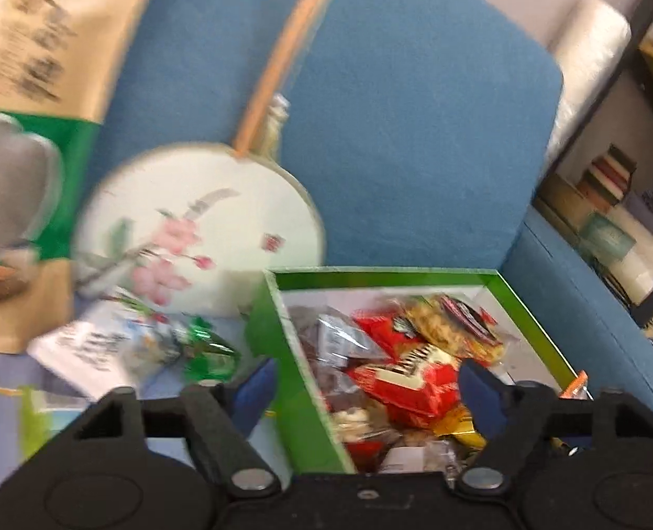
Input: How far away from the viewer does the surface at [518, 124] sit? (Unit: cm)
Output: 35.5 centimeters
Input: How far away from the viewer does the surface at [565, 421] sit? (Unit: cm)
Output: 7.5 centimeters
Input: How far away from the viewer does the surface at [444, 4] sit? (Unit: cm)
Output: 27.0 centimeters
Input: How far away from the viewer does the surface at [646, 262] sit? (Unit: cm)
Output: 52.3 centimeters
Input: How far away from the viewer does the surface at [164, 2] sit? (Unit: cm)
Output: 19.2 centimeters
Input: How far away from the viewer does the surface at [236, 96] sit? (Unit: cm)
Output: 24.1 centimeters
